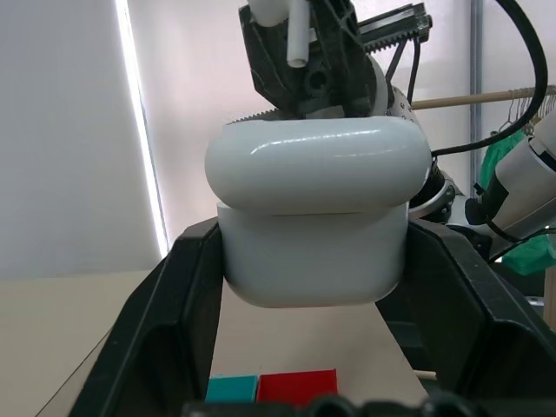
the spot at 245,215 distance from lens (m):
0.084
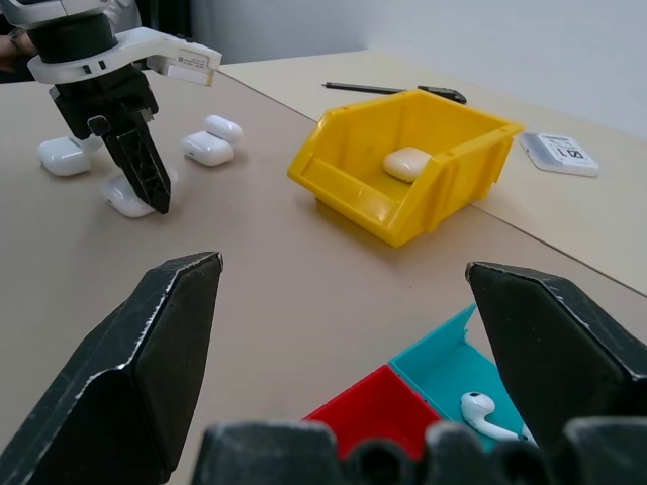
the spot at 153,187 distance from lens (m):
0.307
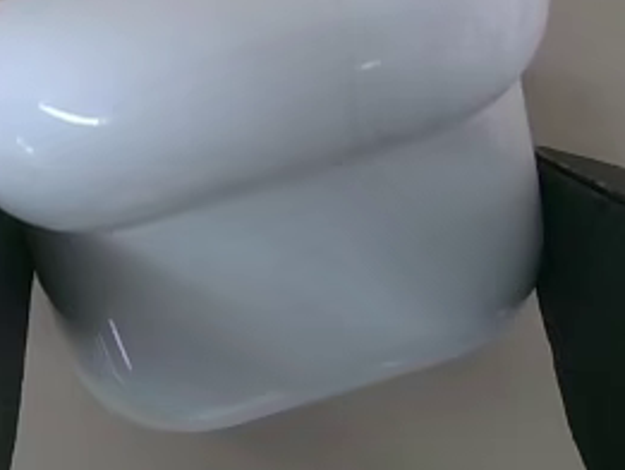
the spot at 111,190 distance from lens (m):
0.074
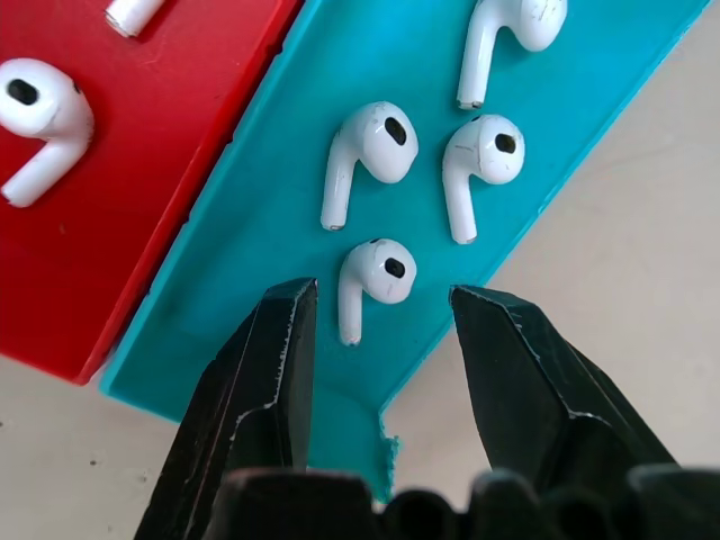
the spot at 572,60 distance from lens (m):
0.111
